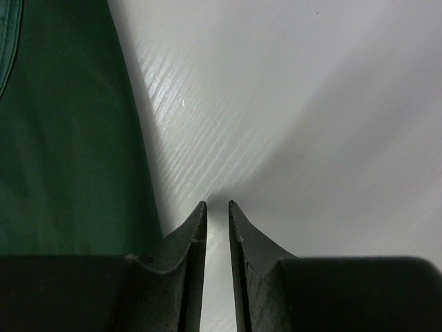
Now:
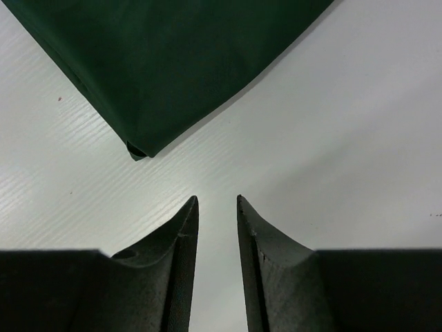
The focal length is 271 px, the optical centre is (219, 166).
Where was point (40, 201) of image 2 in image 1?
out of view
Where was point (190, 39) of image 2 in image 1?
out of view
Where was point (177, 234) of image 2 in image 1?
on the gripper
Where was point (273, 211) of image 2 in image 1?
out of view
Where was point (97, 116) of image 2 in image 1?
out of view
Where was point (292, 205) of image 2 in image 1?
out of view
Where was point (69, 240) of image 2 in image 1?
out of view
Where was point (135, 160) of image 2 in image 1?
out of view
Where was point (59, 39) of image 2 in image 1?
out of view
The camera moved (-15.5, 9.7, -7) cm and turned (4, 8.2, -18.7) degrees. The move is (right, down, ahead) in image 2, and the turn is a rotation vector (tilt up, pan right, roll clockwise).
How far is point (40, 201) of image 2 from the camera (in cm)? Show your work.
Same point in image 1: out of view, so can't triangulate
Depth ≈ 24.6 cm
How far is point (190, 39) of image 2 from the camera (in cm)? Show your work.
Same point in image 1: out of view, so can't triangulate
Depth ≈ 21.6 cm
